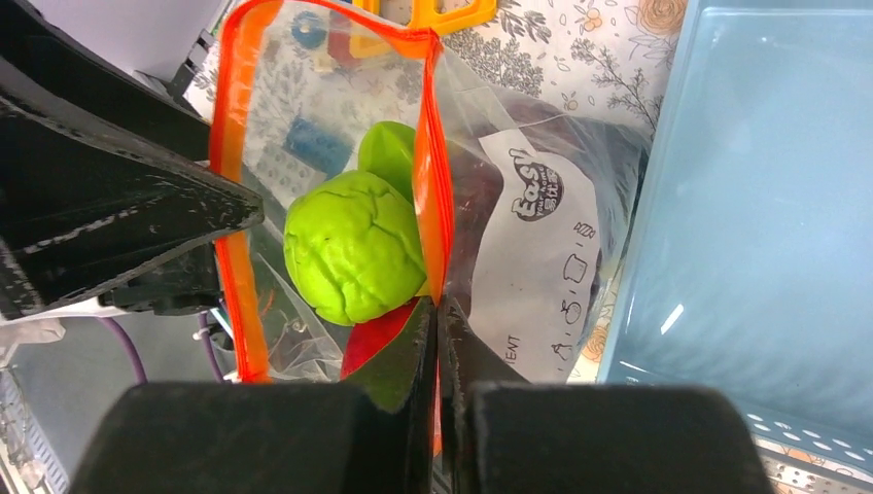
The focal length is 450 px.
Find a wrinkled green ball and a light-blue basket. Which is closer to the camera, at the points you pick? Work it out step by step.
Wrinkled green ball: at (353, 244), depth ≈ 18.3 cm
Light-blue basket: at (743, 318), depth ≈ 30.2 cm
Depths: 18.3 < 30.2
Answer: wrinkled green ball
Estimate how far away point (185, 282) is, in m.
0.332
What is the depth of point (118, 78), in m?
0.183
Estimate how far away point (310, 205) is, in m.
0.193
